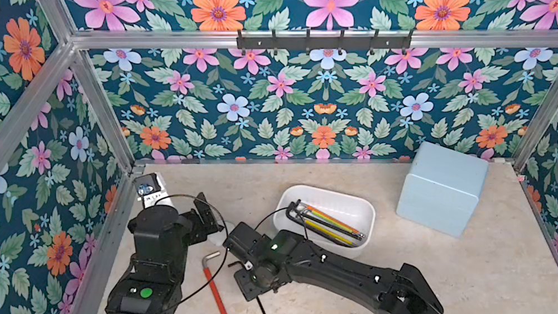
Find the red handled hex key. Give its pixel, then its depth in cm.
(206, 271), 99.4 cm
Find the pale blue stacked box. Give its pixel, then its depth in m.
(444, 189), 0.949 m
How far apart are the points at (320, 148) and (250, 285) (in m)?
0.537
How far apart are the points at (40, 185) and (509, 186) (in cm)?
120.7
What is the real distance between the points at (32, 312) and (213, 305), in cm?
37.4
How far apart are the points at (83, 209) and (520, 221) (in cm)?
115.4
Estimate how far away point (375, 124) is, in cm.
116.8
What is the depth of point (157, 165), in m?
1.236
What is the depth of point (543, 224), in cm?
114.6
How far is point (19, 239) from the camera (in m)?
0.825
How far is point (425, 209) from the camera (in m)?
0.965
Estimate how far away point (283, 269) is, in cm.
68.5
